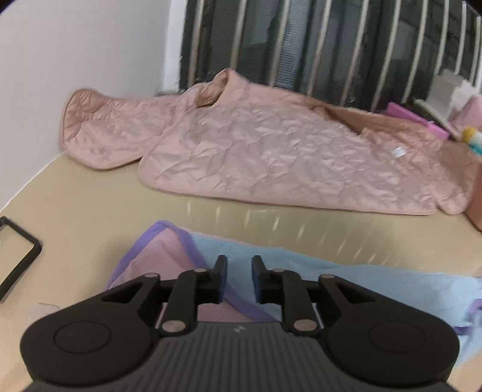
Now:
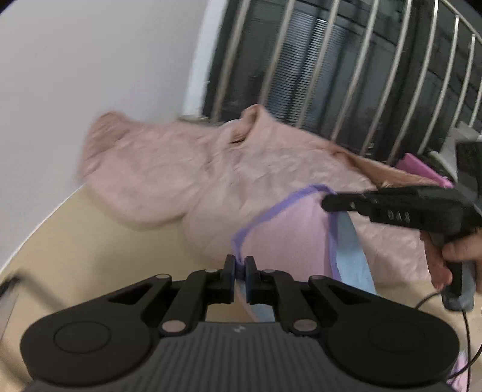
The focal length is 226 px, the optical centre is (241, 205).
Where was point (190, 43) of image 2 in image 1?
[159, 24]
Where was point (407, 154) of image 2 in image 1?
[389, 104]
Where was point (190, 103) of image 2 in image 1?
[166, 79]
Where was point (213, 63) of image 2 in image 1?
[184, 39]
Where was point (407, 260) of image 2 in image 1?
[385, 193]
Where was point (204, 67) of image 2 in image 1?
[176, 44]
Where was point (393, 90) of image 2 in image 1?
[368, 42]
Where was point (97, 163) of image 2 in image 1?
[74, 132]
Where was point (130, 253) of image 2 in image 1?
[93, 191]
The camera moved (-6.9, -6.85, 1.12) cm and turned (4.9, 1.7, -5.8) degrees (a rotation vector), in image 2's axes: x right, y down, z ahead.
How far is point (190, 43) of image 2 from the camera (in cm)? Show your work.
Match in image 1: (159, 24)
Lens distortion: too large to triangulate
Depth by eye ≈ 56.1 cm
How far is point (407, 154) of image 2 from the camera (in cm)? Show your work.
Match in image 1: (389, 104)
Lens distortion: too large to triangulate
Depth by eye ≈ 67.2 cm
